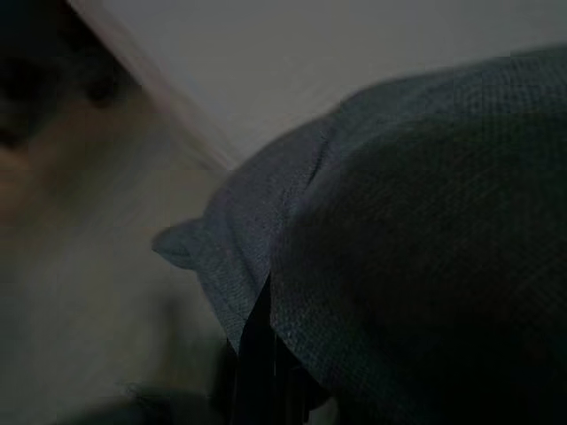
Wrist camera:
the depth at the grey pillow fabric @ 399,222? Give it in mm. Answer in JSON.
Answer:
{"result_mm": 60}
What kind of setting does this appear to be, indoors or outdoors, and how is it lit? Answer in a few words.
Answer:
A dimly lit indoor space
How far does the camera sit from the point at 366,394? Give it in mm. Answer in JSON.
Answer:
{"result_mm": 61}
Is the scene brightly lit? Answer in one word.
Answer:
No
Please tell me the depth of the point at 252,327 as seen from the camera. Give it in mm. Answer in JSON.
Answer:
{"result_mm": 68}
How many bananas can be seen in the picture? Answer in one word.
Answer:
Zero
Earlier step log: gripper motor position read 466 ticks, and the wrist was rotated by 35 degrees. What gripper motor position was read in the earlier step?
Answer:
The gripper motor position was read as 466 ticks.
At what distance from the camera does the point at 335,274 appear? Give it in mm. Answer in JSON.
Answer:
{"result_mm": 64}
